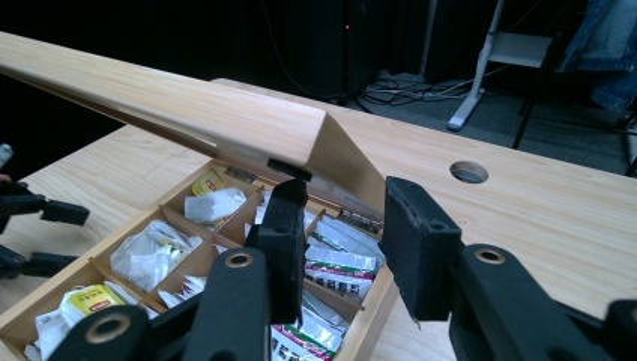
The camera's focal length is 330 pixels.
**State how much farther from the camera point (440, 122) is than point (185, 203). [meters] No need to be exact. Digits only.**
1.5

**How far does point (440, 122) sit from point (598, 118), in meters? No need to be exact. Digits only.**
0.9

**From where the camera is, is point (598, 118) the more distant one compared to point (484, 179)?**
yes

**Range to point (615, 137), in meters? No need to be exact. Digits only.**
1.6

